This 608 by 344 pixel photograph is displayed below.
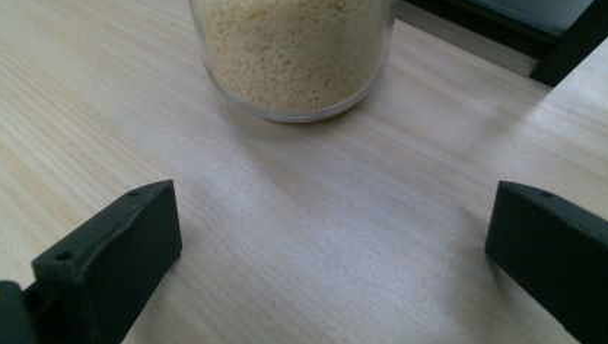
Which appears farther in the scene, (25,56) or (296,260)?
(25,56)

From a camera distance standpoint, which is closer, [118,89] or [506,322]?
[506,322]

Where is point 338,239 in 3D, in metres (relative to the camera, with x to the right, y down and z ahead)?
(0.015, 0.029, 0.136)

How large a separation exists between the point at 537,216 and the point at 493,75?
135mm

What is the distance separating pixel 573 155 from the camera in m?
0.158

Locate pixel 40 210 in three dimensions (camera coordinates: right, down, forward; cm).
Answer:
(-11.6, 1.7, 13.8)

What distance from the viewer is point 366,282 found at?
12.8 cm

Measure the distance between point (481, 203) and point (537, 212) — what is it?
69 mm

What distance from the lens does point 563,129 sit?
6.55 inches

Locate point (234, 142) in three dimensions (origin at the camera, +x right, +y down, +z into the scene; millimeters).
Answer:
(-35, -15, 158)

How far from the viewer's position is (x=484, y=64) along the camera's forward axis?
0.620 ft

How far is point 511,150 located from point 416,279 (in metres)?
0.086

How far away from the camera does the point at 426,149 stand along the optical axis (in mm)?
159

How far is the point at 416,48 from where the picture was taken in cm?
19.4

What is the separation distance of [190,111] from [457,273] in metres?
0.148

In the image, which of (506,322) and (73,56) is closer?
(506,322)

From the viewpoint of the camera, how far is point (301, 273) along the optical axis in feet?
0.424

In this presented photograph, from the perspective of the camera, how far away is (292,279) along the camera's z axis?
0.421ft

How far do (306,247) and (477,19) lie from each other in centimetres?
18.0

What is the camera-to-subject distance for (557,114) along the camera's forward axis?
17.1 cm

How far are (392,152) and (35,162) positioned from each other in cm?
17.1
